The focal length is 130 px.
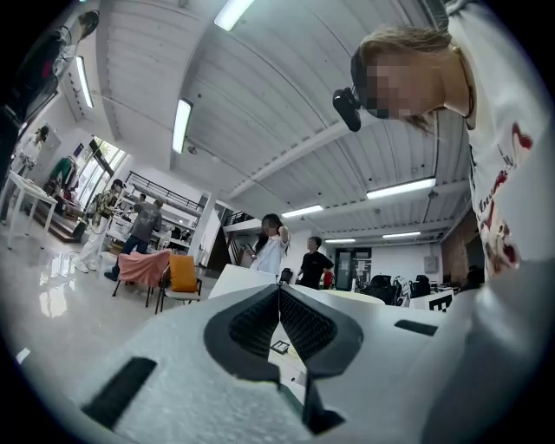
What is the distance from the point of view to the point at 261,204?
169.89 inches

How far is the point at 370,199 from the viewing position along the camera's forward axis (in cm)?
284.0

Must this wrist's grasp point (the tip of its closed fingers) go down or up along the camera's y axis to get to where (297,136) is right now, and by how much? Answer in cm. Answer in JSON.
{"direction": "up", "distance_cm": 139.7}

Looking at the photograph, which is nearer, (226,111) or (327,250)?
(226,111)

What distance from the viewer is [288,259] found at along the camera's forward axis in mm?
5415

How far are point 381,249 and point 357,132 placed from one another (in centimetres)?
550.9

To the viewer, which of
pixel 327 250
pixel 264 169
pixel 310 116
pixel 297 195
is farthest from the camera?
pixel 327 250

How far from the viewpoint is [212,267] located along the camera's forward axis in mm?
5537

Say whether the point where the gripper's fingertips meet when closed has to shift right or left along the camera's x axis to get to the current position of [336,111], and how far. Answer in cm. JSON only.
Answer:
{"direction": "right", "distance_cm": 75.1}

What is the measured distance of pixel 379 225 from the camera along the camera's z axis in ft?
12.704

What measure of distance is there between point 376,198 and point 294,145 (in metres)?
2.359

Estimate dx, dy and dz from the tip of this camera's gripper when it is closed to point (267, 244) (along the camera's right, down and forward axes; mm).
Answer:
(-121, 203, 1293)

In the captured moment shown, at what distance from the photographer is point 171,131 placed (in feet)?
5.863

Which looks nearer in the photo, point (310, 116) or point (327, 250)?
point (310, 116)

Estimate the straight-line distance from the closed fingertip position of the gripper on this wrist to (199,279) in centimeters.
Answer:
198.8

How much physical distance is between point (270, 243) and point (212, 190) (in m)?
3.240

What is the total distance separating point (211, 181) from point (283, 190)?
84.17 inches

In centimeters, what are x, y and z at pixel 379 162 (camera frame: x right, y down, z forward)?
(176.8, -102.9, 183.4)

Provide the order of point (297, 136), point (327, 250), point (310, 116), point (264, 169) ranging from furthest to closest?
point (327, 250) > point (264, 169) > point (297, 136) > point (310, 116)

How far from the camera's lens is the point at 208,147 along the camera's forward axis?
232.7cm

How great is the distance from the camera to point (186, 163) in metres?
2.870

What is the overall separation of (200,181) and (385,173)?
4.599m

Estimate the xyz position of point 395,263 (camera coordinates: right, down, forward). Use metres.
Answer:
(5.038, 1.789, 4.338)

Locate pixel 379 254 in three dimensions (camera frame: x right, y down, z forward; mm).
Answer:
(4535, 1483, 4914)

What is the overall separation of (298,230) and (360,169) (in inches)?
150.39

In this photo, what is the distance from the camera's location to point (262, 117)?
1632 mm

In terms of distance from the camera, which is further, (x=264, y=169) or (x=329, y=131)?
(x=264, y=169)
